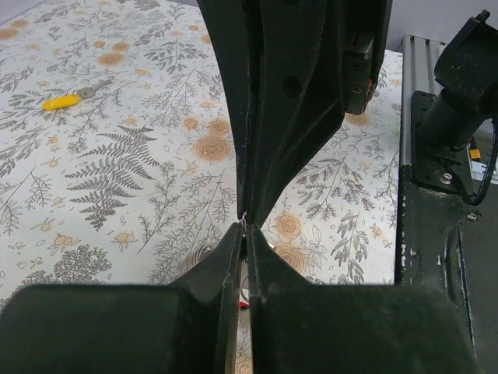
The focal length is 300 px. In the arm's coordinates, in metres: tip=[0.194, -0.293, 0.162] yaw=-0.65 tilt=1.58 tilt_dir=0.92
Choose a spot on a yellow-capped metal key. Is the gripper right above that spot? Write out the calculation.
Yellow-capped metal key: at (70, 100)
Where the gripper would land: (232, 321)
Offset right in the picture ≈ -0.234 m
Offset up in the picture ≈ 0.280 m
Picture right, in the arm's axes = (cos(yaw), sin(yaw)) = (cos(-0.65), sin(-0.65)) = (0.796, -0.605)
Picture up, in the arm's axes = (-sin(yaw), cos(yaw)) = (0.605, 0.796)
Move = offset right × picture right + offset up × picture up = -0.234 × (0.796, -0.605) + 0.280 × (0.605, 0.796) = (-0.017, 0.364) m
Target = tip + move = (0.194, -0.293) + (-0.017, 0.364) = (0.177, 0.071) m
Distance to move = √((-0.017)² + 0.364²) = 0.364 m
Lined up (within 0.02 m)? 0.364 ≥ 0.02, so no
